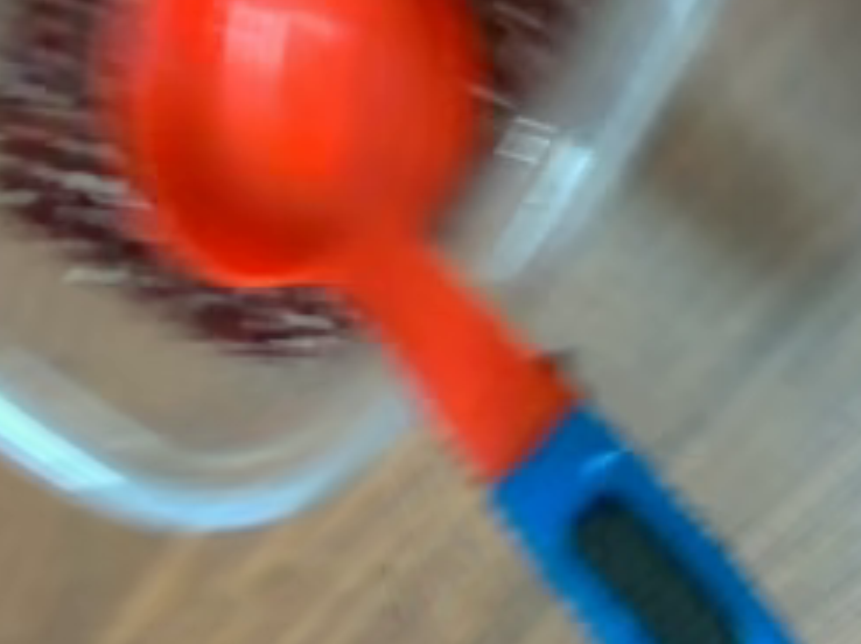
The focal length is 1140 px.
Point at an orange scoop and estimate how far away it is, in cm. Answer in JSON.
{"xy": [292, 64], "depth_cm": 18.8}
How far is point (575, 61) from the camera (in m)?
0.195
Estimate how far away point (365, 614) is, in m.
0.296
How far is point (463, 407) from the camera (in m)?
0.167
